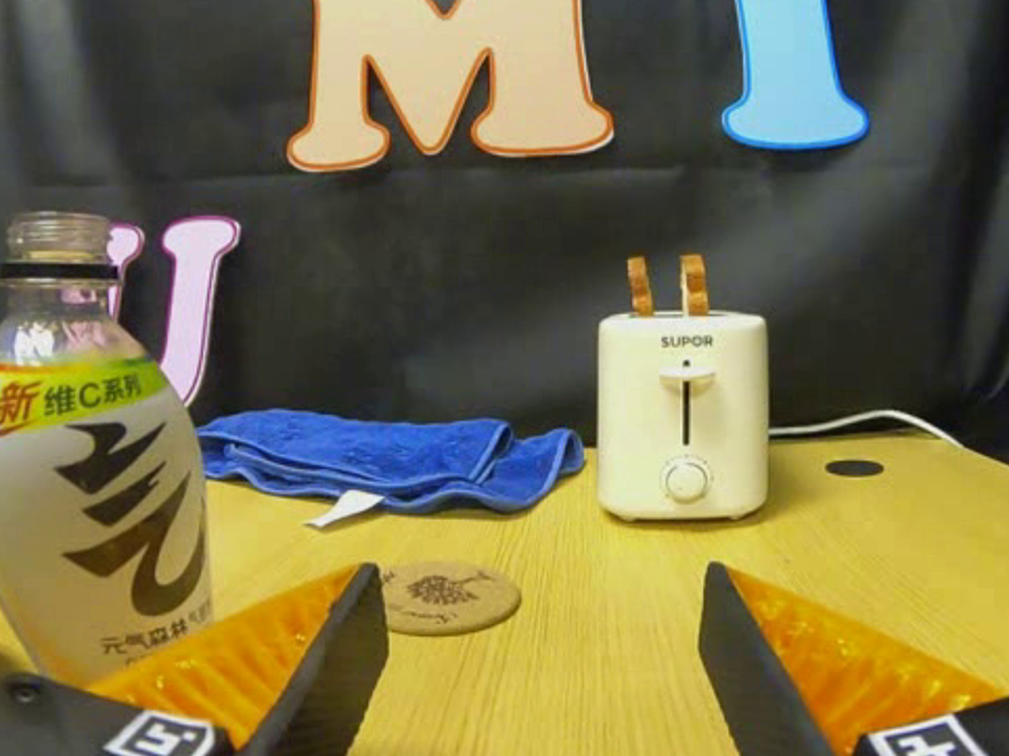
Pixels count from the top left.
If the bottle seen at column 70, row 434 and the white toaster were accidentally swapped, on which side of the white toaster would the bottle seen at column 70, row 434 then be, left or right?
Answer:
right
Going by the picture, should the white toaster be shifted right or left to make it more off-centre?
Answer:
right
